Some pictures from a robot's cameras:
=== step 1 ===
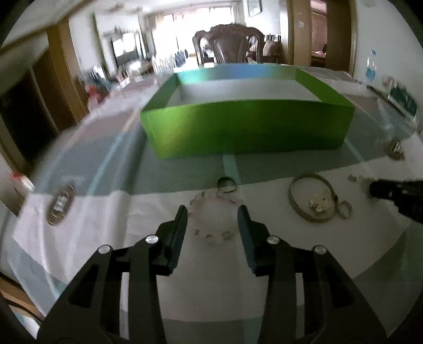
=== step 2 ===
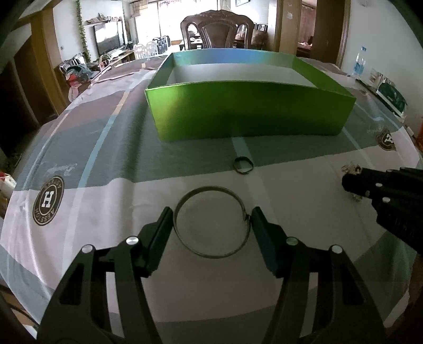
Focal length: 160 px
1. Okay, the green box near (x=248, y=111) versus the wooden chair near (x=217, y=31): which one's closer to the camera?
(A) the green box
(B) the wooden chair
(A) the green box
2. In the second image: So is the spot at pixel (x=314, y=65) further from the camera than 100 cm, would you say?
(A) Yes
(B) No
(B) No
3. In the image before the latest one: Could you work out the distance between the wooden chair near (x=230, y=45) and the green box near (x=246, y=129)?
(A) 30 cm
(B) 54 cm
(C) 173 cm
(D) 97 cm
(D) 97 cm
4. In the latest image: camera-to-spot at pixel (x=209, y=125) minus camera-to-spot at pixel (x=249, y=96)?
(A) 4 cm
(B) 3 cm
(B) 3 cm
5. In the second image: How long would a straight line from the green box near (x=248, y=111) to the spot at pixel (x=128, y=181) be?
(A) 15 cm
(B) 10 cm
(A) 15 cm
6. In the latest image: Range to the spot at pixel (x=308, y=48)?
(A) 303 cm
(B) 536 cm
(A) 303 cm
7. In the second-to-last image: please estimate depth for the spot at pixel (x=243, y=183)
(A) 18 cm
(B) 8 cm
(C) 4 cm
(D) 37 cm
(A) 18 cm
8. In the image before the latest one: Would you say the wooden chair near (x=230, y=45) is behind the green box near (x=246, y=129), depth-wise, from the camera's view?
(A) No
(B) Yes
(B) Yes
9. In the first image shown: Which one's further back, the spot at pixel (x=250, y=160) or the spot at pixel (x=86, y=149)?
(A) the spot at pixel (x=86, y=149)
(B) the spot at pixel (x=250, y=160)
(A) the spot at pixel (x=86, y=149)
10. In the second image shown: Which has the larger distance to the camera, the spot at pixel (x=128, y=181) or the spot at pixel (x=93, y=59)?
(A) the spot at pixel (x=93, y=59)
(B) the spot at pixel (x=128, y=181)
(A) the spot at pixel (x=93, y=59)
